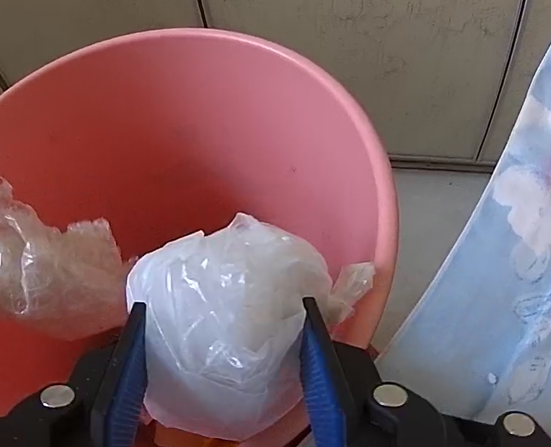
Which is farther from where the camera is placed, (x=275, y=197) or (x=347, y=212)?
(x=275, y=197)

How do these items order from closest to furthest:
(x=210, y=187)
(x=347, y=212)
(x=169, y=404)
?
(x=169, y=404) → (x=347, y=212) → (x=210, y=187)

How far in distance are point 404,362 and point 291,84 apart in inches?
5.23

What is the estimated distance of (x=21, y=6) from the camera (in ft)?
1.60

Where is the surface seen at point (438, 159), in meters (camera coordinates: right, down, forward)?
(0.265, -0.100, 0.678)

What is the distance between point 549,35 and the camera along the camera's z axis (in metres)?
0.45

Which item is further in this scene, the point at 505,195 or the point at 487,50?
the point at 487,50

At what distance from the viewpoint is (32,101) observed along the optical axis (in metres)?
0.21

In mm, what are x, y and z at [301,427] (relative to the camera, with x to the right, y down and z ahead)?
(8, 57, 115)

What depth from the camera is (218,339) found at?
3.88 inches

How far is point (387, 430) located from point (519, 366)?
0.250 feet

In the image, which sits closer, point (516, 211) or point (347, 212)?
point (516, 211)

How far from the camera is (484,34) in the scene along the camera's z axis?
18.50 inches

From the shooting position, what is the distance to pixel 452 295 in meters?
0.13

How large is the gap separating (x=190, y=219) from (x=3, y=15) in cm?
47.4

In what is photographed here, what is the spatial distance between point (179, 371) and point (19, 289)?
2.49 inches

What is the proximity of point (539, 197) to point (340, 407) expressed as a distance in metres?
0.12

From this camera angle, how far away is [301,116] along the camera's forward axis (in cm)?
20.5

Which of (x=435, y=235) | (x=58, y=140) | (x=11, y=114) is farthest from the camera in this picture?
(x=435, y=235)

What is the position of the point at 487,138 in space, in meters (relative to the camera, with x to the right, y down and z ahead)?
(0.331, -0.125, 0.623)

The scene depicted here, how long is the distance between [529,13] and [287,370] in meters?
0.53

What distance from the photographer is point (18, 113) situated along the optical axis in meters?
0.21

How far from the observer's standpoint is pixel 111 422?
74 millimetres
